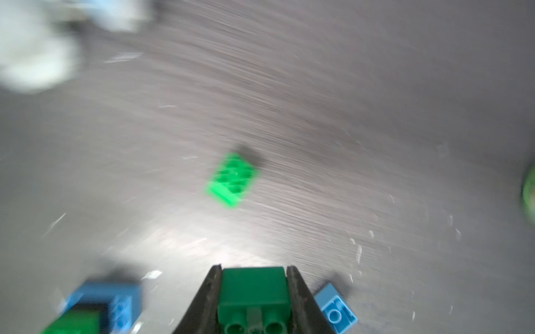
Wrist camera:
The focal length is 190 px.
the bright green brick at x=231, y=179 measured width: 3.3 cm
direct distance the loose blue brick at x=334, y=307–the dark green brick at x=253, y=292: 15.4 cm
